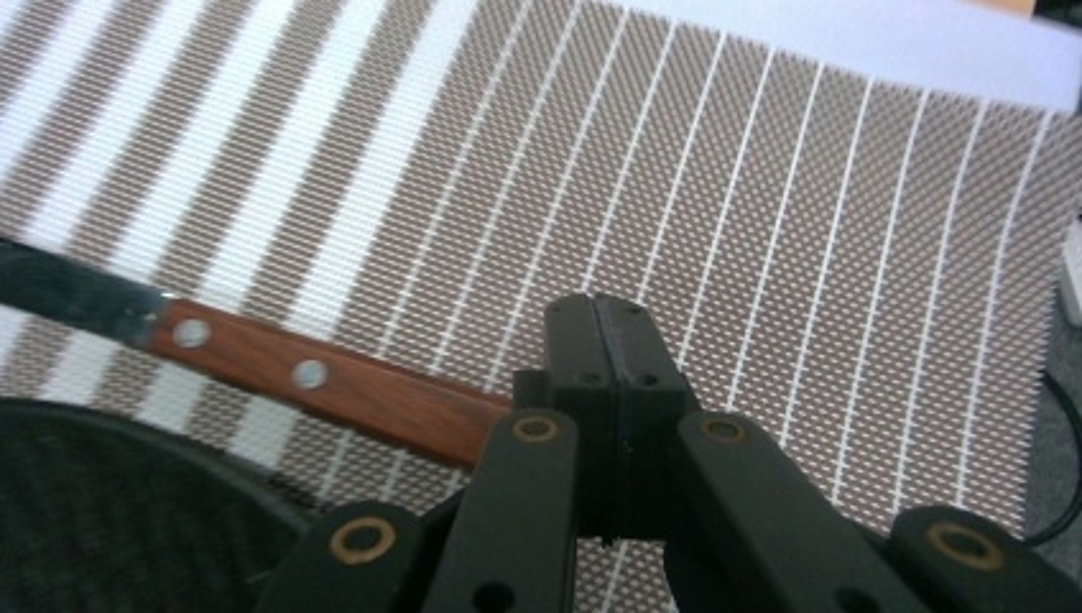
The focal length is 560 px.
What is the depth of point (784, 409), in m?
0.122
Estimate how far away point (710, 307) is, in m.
0.127
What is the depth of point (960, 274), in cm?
12.9
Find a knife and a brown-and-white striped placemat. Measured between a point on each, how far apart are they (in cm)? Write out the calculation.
Knife: pixel (419, 412), depth ≈ 11.1 cm
Brown-and-white striped placemat: pixel (376, 169), depth ≈ 13.5 cm
Difference across the image ≈ 5.7 cm
Depth difference = 13.5 - 11.1 = 2.4 cm
Distance = sqrt(difference across the image^2 + depth difference^2) = sqrt(5.7^2 + 2.4^2) = 6.2 cm
